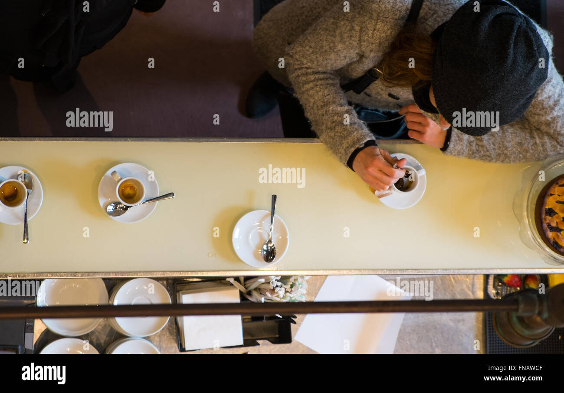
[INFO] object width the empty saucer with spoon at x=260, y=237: 11.3 cm.
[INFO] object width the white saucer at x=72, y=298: 15.4 cm.
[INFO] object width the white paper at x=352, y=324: 20.1 cm.
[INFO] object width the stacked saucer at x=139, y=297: 14.0 cm.
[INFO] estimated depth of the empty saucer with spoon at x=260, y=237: 112.4 cm.
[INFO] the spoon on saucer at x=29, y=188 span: 13.5 cm.
